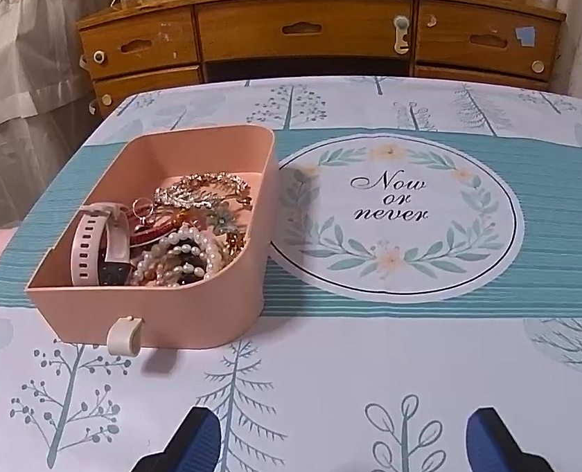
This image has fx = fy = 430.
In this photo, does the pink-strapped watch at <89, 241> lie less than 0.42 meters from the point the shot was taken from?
yes
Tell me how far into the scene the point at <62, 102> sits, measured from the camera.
104.9 centimeters from the camera.
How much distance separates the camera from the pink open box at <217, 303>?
Estimated at 20.6 centimeters.
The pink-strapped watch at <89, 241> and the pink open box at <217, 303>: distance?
~7.6 centimeters
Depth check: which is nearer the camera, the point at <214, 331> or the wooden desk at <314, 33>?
The point at <214, 331>.
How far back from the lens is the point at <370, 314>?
Depth: 23.1 centimeters.
